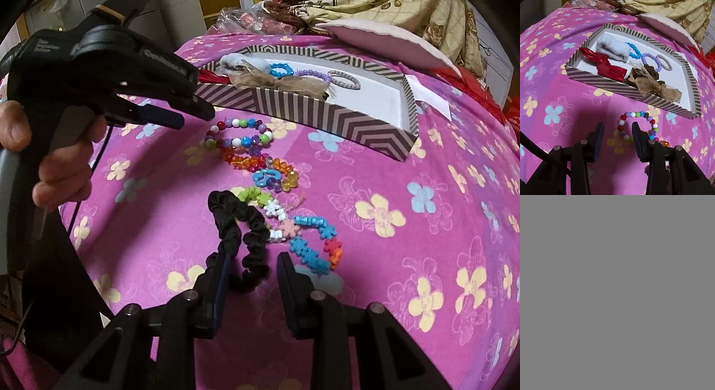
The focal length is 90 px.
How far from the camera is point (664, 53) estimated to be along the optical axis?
28.0 centimetres

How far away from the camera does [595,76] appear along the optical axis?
0.14m

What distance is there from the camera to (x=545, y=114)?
0.409 ft

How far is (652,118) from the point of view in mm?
172

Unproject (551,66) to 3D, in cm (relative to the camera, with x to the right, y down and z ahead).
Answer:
(-15.2, -7.3, 16.3)

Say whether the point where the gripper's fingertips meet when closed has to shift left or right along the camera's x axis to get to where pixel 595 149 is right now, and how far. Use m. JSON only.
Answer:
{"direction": "left", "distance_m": 0.020}

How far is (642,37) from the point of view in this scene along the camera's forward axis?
0.838 feet

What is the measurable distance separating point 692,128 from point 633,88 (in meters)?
0.22

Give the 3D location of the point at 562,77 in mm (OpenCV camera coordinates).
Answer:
(-112, -41, 161)

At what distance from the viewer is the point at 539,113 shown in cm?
12.1

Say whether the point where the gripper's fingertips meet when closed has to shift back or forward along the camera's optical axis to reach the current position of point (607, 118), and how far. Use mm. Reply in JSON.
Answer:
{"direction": "forward", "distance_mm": 23}

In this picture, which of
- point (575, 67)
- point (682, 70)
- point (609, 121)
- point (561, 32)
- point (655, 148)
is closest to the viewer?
point (655, 148)

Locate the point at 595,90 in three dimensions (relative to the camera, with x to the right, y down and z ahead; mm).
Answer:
(-41, -13, 167)

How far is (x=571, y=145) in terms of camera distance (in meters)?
0.12

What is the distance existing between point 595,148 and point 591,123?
0.08m

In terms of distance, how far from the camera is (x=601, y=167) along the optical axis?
0.373 feet

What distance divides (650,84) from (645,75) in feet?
0.05

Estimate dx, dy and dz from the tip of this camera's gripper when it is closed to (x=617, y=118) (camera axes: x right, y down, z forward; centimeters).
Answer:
(-0.1, -0.3, 2.6)

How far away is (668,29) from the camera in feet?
1.09

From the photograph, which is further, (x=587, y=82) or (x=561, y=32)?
(x=561, y=32)

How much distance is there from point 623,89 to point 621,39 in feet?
0.66

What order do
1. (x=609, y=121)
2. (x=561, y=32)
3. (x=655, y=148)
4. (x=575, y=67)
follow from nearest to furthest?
(x=655, y=148)
(x=609, y=121)
(x=575, y=67)
(x=561, y=32)

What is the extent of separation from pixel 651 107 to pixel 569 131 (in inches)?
6.36

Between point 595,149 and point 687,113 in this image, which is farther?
point 687,113

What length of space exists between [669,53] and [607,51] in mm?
240

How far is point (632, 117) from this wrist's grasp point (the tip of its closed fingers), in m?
0.04

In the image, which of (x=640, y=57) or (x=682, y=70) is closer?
(x=640, y=57)
